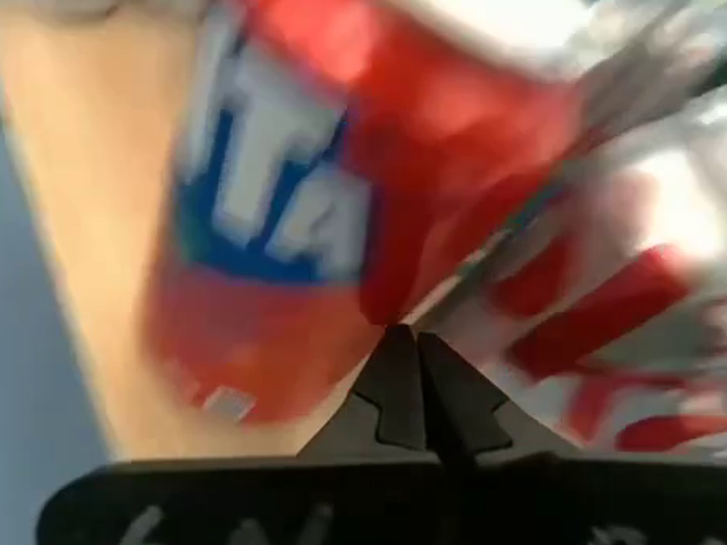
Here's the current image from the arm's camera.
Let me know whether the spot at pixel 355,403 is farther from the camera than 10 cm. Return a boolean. false
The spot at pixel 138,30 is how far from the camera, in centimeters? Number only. 22.0
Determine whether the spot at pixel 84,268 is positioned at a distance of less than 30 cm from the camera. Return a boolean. true
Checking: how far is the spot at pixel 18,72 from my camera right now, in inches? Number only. 7.1
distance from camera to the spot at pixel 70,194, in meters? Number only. 0.162
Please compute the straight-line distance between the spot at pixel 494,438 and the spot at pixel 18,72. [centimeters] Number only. 20.4
